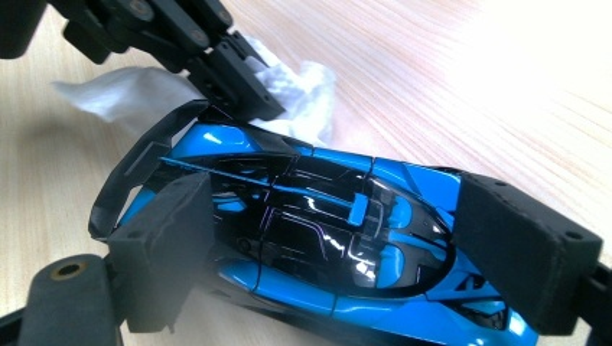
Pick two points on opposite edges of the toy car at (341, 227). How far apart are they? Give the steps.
Physical span ≈ 5.9 cm
Opposite edges: (317, 321), (360, 155)
Span in pixels = sqrt((360 - 317)^2 + (321 - 155)^2) = 171 px
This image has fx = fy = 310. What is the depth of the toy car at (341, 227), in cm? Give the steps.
Depth = focal length * physical span / span in pixels = 310 * 5.9 / 171 = 10.7 cm
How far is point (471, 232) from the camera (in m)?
0.085
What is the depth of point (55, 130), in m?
0.184
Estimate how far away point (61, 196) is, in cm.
15.2
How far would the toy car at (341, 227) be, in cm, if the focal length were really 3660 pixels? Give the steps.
Depth = focal length * physical span / span in pixels = 3660 * 5.9 / 171 = 126.3 cm
